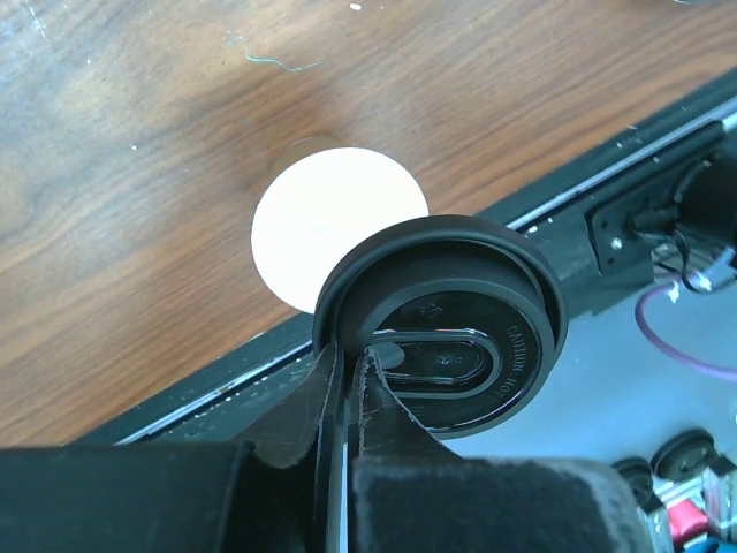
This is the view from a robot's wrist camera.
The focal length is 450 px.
sensor-to-point (226, 157) distance: 28 centimeters
depth to point (351, 104): 28 centimeters
d(point (206, 66), point (204, 375)): 22 centimeters
nearer the camera, point (204, 375) or point (295, 430): point (295, 430)
greater camera distance (point (288, 198), point (374, 65)): point (374, 65)
range to point (206, 66): 25 centimeters
